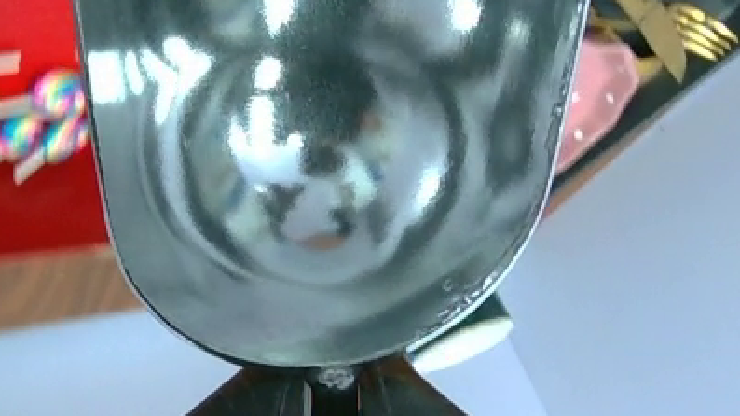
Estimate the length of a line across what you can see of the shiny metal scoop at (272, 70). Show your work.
Real size ≈ 6.5 cm
Opposite edges: (86, 70), (571, 70)
Size in the image = 571 - 86 = 485 px
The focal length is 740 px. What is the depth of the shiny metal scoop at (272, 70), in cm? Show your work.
Distance = focal length × real size / size in the image = 740 × 6.5 / 485 = 9.9 cm
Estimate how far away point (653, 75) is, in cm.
51.6
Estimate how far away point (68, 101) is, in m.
0.322
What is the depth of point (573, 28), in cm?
9.6
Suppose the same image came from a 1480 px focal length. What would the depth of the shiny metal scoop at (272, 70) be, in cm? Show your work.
Distance = focal length × real size / size in the image = 1480 × 6.5 / 485 = 19.8 cm
